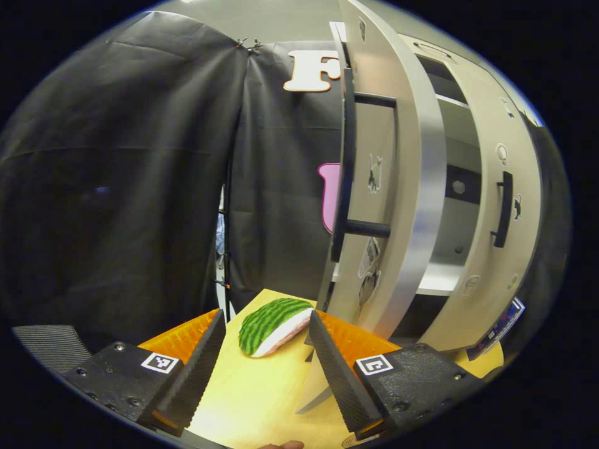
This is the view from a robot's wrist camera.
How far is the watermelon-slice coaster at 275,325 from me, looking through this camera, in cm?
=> approx. 39.7 centimetres
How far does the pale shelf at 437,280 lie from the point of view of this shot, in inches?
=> approx. 14.0 inches
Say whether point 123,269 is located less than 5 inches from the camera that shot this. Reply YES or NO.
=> NO
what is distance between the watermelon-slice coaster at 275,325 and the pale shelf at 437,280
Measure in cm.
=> approx. 38.7 centimetres
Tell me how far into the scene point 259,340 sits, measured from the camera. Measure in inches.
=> approx. 14.7 inches
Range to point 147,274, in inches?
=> approx. 14.1 inches
